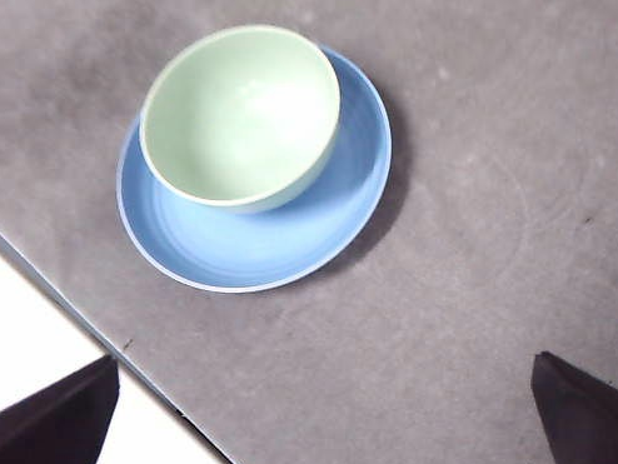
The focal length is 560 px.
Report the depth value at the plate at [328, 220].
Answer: approx. 385 mm
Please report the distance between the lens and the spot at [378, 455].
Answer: approx. 329 mm
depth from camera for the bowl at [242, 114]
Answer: approx. 430 mm
